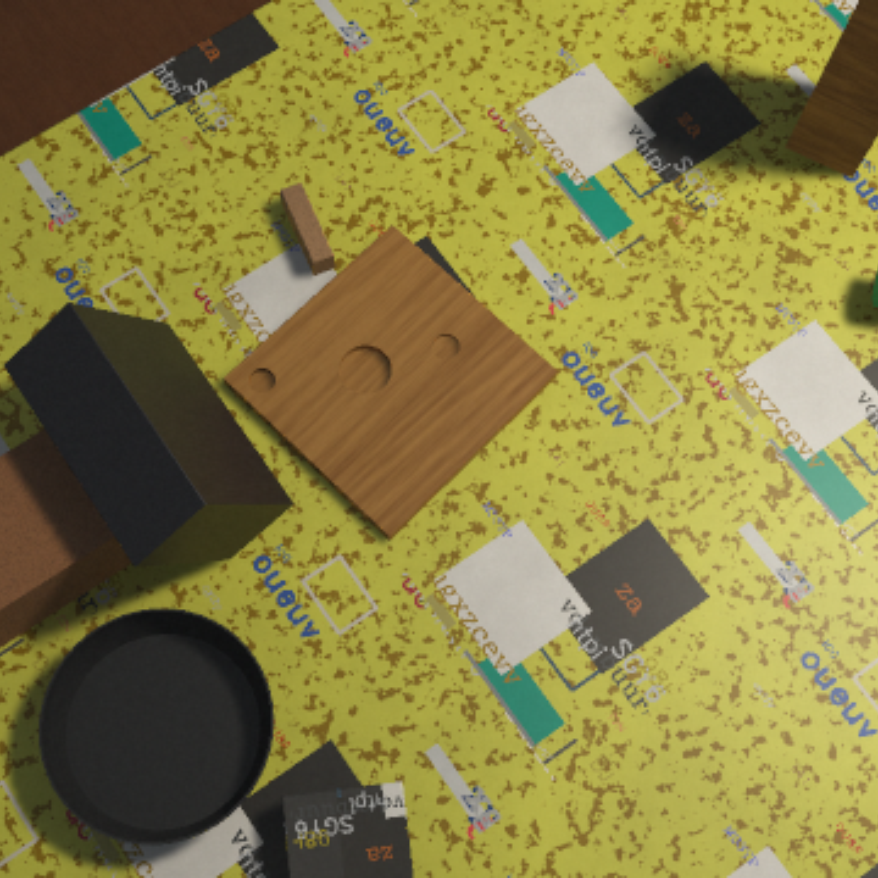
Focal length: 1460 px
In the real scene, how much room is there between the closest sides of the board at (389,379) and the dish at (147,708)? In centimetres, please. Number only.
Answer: 9.6
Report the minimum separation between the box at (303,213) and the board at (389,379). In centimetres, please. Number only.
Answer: 0.6
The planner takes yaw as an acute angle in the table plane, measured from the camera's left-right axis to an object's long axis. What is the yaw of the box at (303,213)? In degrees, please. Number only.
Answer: 67
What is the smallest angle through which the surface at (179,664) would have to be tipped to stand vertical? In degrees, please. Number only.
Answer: 90
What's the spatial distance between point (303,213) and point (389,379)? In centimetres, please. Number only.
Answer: 10.7
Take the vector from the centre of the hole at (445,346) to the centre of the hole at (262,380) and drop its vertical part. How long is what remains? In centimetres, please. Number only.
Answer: 10.3
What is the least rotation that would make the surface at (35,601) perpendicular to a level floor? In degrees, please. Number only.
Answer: 1
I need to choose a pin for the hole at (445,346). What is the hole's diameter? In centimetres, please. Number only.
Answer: 1.6
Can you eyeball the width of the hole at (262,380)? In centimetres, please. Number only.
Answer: 1.5
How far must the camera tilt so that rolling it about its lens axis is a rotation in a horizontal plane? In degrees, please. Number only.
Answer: 19
